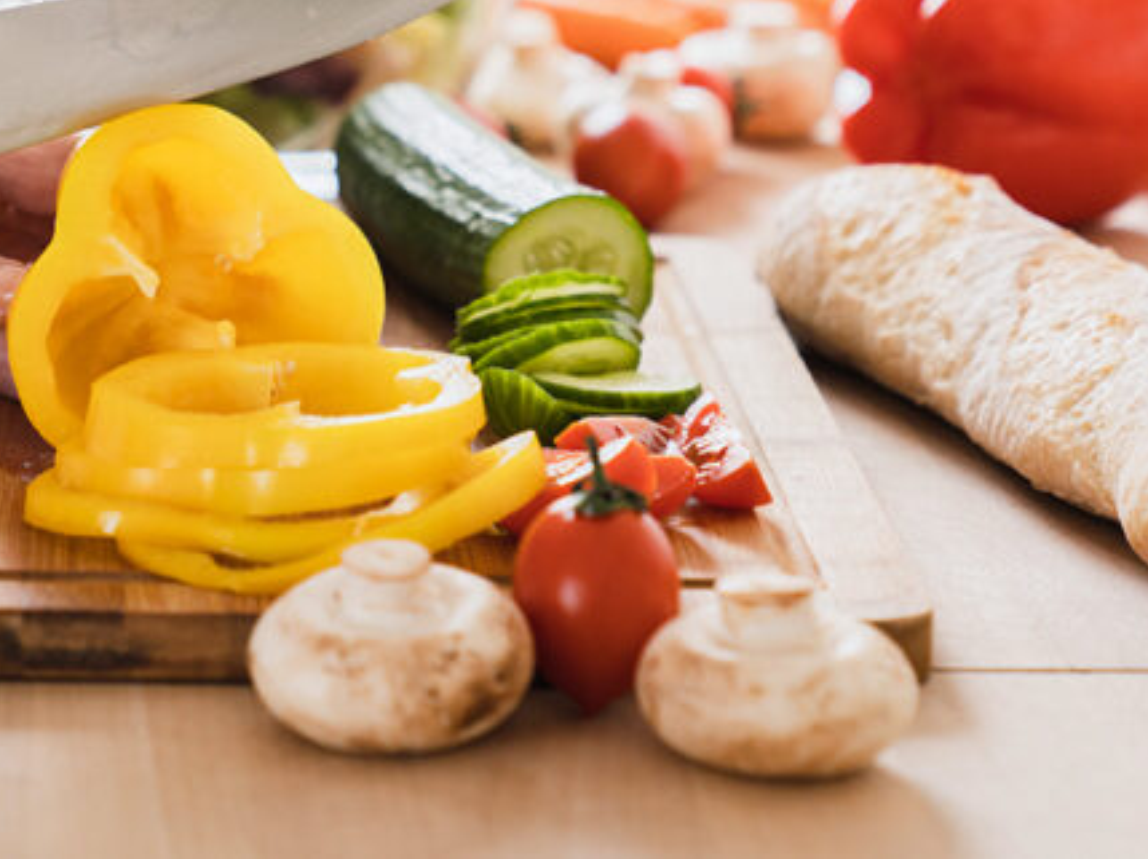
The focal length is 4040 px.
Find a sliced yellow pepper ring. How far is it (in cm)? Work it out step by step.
Position in the image: (424, 523)
Opposite edges: (127, 560), (539, 480)
Apparent span = √((539 − 127)² + (560 − 480)²) = 420 px
Actual span ≈ 9.6 cm
Depth = focal length × actual span ÷ apparent span = 4040 × 9.6 ÷ 420 = 92.3 cm
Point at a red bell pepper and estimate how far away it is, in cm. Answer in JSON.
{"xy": [1026, 60], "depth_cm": 114.0}
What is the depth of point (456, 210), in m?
1.067
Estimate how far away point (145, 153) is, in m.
0.989
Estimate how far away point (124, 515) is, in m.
0.929
